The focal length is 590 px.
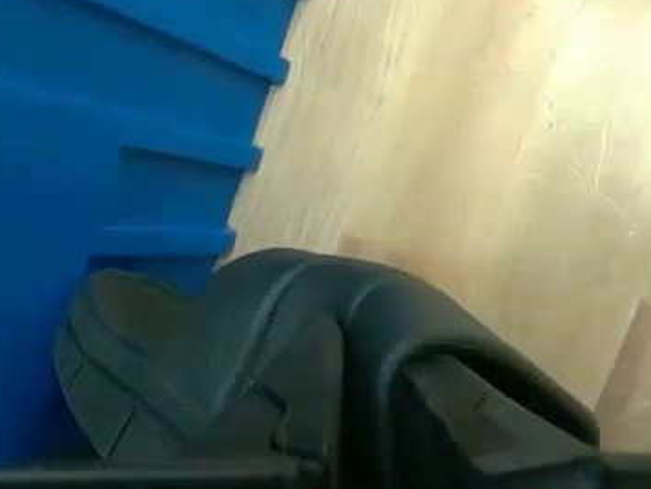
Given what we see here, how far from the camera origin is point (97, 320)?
0.495ft

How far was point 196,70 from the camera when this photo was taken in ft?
0.558

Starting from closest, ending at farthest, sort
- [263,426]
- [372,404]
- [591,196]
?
[263,426], [372,404], [591,196]

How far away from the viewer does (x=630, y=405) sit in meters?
0.153

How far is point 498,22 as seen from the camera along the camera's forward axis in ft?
0.553

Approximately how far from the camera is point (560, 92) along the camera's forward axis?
0.161m

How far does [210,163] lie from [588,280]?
11.7 centimetres

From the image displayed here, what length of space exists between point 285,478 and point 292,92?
178mm

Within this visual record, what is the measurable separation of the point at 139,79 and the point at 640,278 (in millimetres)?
139

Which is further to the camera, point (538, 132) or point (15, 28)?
point (538, 132)

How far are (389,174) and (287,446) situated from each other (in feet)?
0.434

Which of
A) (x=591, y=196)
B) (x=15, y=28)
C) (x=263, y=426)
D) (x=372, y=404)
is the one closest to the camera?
(x=263, y=426)

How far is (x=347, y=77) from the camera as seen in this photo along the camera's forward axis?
0.626 ft

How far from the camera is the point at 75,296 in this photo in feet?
0.527

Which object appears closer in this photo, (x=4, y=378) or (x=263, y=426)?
(x=263, y=426)

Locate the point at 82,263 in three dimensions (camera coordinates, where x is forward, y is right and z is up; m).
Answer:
(0.160, -0.067, -0.005)

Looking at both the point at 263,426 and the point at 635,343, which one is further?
the point at 635,343

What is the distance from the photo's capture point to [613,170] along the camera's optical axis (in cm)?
15.5

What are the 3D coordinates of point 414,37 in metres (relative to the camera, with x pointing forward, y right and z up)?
(0.180, 0.027, 0.063)

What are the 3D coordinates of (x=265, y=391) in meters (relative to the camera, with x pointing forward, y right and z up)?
(0.074, -0.008, -0.018)

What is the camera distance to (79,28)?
133 millimetres

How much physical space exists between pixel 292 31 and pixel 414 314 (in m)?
0.135

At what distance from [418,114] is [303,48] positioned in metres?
0.048
